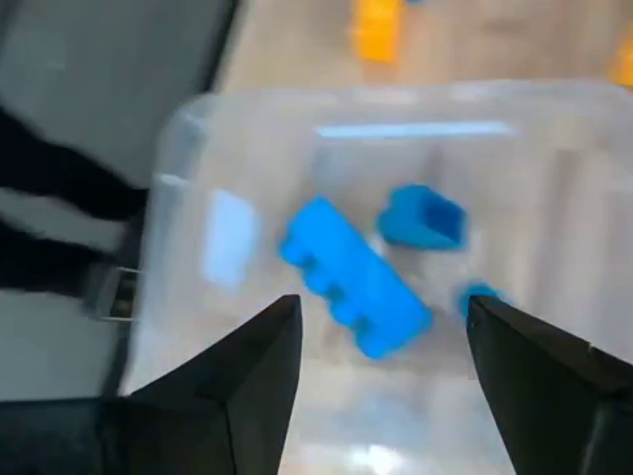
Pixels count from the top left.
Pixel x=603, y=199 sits thirteen inches from the camera.
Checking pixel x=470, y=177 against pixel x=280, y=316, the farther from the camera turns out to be pixel x=470, y=177.
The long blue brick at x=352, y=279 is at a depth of thirteen inches.
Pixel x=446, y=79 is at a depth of fifteen inches.
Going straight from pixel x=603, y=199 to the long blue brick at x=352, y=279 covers eight inches.
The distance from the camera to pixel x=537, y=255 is thirteen inches.
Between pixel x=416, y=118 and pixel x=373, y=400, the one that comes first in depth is pixel x=416, y=118.
